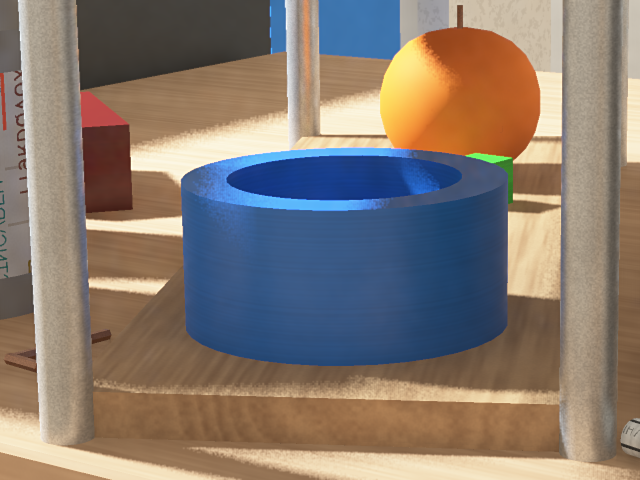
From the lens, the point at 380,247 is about 60.9 cm away.
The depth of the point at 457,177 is 66.5 cm.
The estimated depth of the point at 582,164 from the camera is 55.0 cm.
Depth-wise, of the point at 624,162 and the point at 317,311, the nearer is the point at 317,311.
